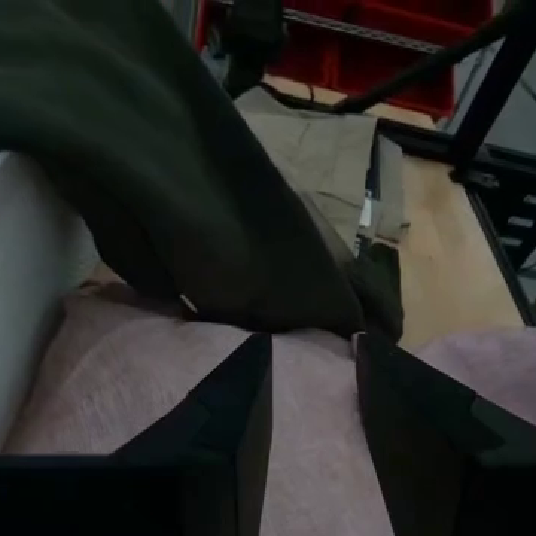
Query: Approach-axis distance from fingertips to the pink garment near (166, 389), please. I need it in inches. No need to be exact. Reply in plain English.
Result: The axial distance from the jaws to the pink garment near (166, 389) is 5 inches.
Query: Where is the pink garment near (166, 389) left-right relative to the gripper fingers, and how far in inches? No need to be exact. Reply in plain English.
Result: The lateral offset of the pink garment near (166, 389) from the gripper fingertips is 3 inches to the left.
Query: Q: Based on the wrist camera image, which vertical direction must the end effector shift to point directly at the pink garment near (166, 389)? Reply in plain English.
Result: Going by the hand-eye camera, the hand must shift toward the pink garment near (166, 389) down.
